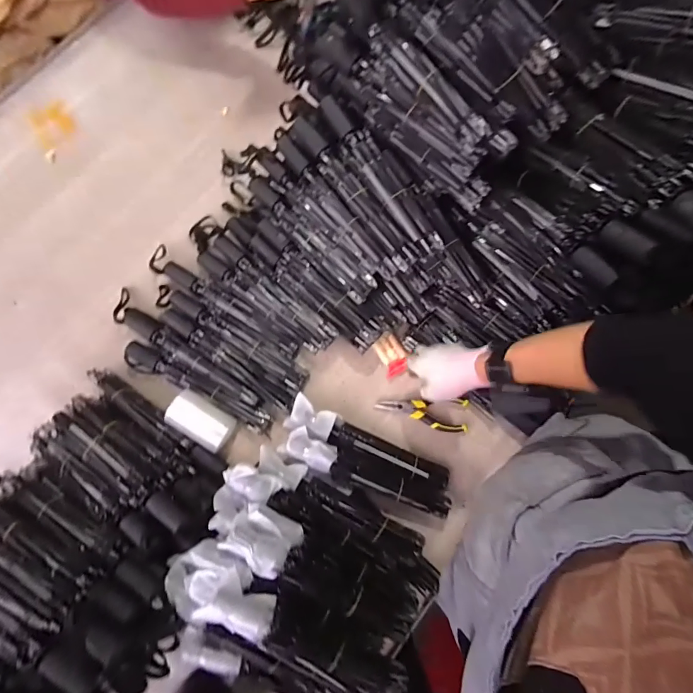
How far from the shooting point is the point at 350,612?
53.6cm

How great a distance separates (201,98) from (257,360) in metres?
0.598

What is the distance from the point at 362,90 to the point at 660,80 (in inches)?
14.14

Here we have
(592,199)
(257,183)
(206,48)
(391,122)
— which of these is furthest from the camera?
(206,48)

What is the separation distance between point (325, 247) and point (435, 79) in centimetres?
27.3

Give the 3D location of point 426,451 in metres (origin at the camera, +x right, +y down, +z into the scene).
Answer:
(0.137, 0.179, 0.687)

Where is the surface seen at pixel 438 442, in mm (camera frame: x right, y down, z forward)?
(157, 163, 684)

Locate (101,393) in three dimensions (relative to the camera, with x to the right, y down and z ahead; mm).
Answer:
(-405, 78, 664)

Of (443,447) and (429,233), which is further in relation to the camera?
(443,447)

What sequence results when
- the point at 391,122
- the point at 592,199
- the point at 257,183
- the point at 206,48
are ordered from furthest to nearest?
the point at 206,48 > the point at 257,183 > the point at 391,122 > the point at 592,199

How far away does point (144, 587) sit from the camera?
0.531 m

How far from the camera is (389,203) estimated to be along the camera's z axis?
0.590 m

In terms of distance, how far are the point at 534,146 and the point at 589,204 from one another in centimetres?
11.0

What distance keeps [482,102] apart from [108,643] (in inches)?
32.31

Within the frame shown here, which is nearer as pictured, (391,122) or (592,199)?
(592,199)

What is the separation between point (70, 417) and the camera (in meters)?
0.636

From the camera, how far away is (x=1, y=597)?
1.611ft

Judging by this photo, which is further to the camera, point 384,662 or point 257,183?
point 257,183

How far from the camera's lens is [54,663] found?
0.453 m

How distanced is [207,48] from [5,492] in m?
0.939

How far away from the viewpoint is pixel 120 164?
82.4 centimetres

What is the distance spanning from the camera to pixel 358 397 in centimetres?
70.6

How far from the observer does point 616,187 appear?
1.611ft
